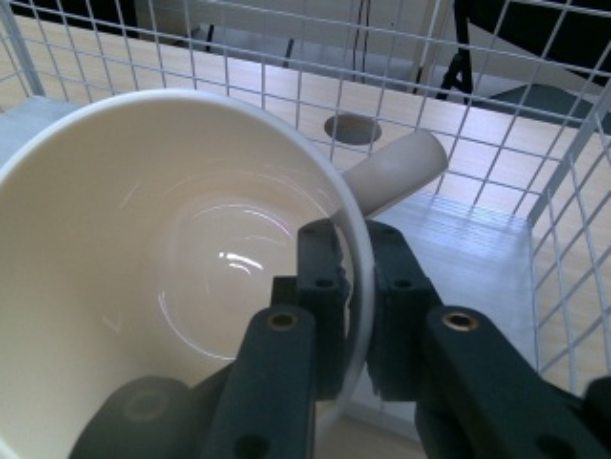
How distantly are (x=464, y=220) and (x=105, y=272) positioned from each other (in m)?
0.21

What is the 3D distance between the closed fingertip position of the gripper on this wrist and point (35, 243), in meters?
0.09

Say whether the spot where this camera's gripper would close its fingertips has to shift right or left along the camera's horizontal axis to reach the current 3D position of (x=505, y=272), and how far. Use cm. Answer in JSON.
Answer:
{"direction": "right", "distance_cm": 10.3}

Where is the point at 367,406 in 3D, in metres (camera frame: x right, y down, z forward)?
(0.026, 0.075, 0.176)

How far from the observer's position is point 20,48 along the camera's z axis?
325 millimetres

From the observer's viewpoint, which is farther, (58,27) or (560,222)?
(58,27)

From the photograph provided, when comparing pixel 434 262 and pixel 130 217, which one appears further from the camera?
pixel 434 262

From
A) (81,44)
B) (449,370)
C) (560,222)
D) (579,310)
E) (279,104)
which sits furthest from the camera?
(81,44)

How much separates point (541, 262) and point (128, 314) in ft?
0.75

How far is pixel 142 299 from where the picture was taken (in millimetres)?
172

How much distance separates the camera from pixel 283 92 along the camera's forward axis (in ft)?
1.26

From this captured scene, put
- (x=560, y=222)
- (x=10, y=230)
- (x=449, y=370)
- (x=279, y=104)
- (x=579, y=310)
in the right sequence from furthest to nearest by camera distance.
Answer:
(x=279, y=104) → (x=560, y=222) → (x=579, y=310) → (x=10, y=230) → (x=449, y=370)

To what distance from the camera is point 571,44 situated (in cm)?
74.1

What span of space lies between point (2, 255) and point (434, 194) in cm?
24.1

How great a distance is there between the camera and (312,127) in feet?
1.13

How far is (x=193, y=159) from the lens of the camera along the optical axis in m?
0.15

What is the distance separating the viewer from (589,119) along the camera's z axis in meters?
0.22

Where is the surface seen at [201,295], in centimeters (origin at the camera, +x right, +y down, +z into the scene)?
(-4.4, 2.8, 17.6)

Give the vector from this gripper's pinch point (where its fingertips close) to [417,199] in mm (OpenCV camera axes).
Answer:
(64, -26, 161)

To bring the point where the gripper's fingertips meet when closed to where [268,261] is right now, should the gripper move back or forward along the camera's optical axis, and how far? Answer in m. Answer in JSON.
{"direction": "forward", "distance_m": 0.061}

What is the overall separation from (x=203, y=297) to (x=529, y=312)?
0.17 m

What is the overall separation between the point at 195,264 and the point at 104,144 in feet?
0.23

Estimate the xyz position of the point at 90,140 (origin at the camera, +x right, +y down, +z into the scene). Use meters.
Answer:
(-0.059, -0.025, 0.115)

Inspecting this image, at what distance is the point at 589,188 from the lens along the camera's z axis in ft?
1.03

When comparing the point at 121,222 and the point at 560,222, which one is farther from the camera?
the point at 560,222

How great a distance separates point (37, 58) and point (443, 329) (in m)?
0.49

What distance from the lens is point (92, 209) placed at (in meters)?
0.14
